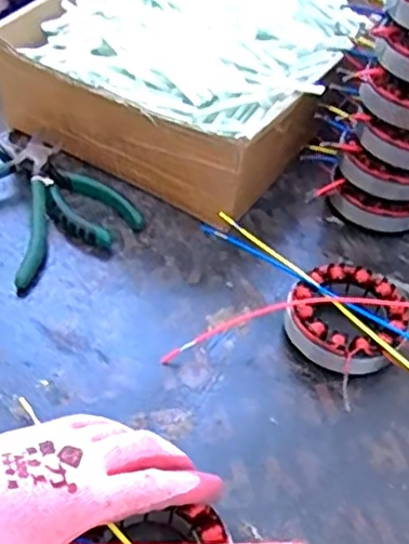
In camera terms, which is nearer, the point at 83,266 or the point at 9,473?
the point at 9,473

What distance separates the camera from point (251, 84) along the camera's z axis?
58.7 centimetres

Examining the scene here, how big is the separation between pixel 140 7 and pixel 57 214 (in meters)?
0.206

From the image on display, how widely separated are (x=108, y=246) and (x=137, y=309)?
0.215 feet

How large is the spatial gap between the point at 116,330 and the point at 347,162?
0.773 feet

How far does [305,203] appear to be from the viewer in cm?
60.7

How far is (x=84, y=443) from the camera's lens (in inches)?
13.66

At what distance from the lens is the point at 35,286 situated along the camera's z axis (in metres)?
0.510

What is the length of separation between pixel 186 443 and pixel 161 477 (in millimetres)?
85

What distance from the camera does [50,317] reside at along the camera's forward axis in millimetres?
492

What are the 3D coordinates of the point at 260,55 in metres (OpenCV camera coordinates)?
(0.048, -0.185, 0.608)

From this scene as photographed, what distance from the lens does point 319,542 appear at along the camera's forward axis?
390 mm

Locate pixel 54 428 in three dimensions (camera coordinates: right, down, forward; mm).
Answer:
(-79, 83, 360)

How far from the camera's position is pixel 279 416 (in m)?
0.450

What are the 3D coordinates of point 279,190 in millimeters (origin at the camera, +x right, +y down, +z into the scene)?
(68, -72, 623)

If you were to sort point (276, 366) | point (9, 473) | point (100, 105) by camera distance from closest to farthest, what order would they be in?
1. point (9, 473)
2. point (276, 366)
3. point (100, 105)

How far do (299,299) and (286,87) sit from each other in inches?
7.53

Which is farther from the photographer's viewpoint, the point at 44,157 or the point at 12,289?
the point at 44,157

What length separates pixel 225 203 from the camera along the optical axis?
1.815 feet

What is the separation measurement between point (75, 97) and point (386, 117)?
9.56 inches

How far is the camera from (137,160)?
569 millimetres

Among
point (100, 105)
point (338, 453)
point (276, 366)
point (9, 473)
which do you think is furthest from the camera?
point (100, 105)

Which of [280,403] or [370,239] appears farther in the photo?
[370,239]
